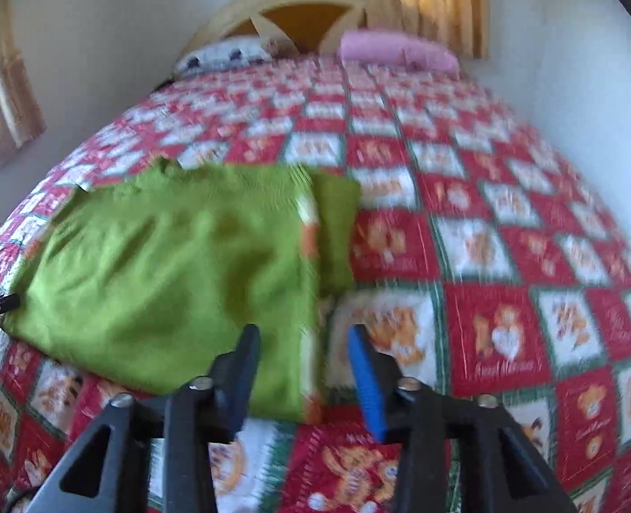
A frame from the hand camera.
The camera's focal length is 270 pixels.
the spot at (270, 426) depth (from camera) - 136 mm
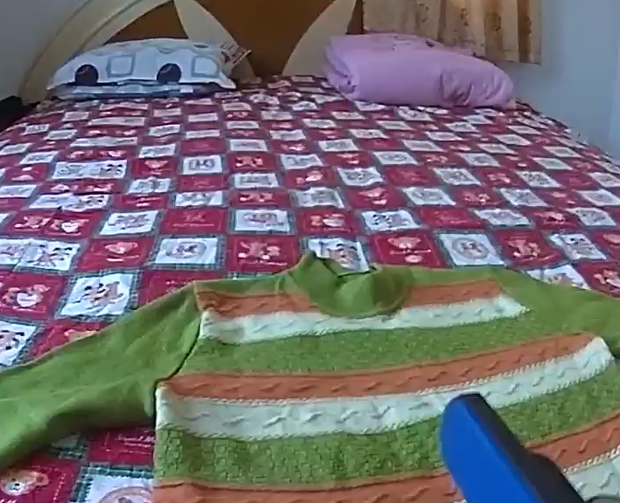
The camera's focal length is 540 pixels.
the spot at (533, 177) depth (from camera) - 974 mm
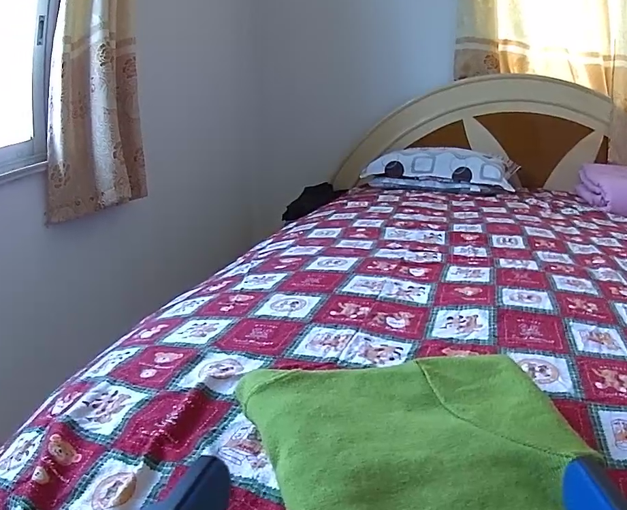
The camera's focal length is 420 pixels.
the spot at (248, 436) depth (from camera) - 316 mm
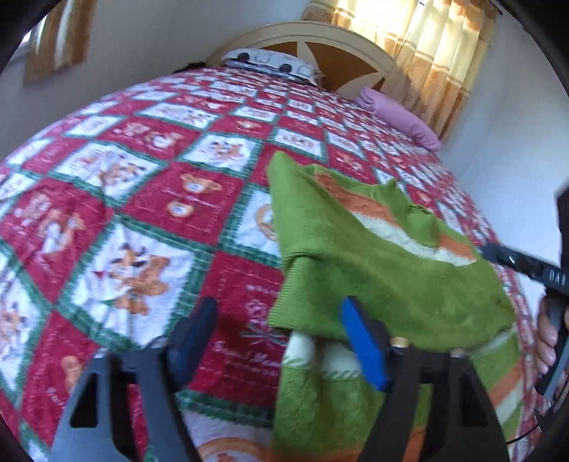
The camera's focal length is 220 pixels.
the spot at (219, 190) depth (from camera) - 185 mm
